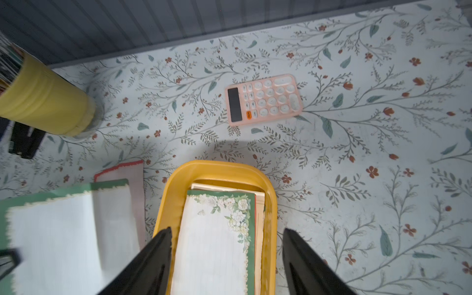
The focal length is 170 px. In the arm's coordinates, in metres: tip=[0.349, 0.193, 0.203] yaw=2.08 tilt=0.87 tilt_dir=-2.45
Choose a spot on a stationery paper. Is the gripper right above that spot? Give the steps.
Stationery paper: pixel (213, 265)
Going straight down, the gripper lands at: (253, 226)
Gap right in the image ≈ -0.061 m
Gap up in the image ≈ -0.052 m
Image right, in the arm's axes = (cos(yaw), sin(yaw)) = (cos(2.08), sin(2.08)) = (-0.487, 0.873)
Image up, in the arm's axes = (-sin(yaw), cos(yaw)) = (-0.873, -0.487)
Move = gap right * image right + gap up * image up = -0.061 * (-0.487, 0.873) + (-0.052) * (-0.873, -0.487) = (0.075, -0.028) m
New position = tip + move = (0.349, 0.193) + (0.075, -0.028) = (0.424, 0.165) m
Distance to move = sqrt(0.075^2 + (-0.028)^2) = 0.080 m
Lined up (within 0.02 m)? 0.080 >= 0.02, so no
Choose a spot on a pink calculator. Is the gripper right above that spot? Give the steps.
Pink calculator: pixel (264, 99)
Going straight down, the gripper lands at: (253, 226)
Gap right in the image ≈ 0.031 m
Gap up in the image ≈ 0.212 m
Image right, in the arm's axes = (cos(yaw), sin(yaw)) = (cos(2.08), sin(2.08)) = (-0.487, 0.873)
Image up, in the arm's axes = (-sin(yaw), cos(yaw)) = (-0.873, -0.487)
Move = gap right * image right + gap up * image up = 0.031 * (-0.487, 0.873) + 0.212 * (-0.873, -0.487) = (-0.200, -0.076) m
New position = tip + move = (0.349, 0.193) + (-0.200, -0.076) = (0.149, 0.117) m
Distance to move = sqrt((-0.200)^2 + (-0.076)^2) = 0.214 m
Lined up (within 0.02 m)? 0.214 >= 0.02, so no
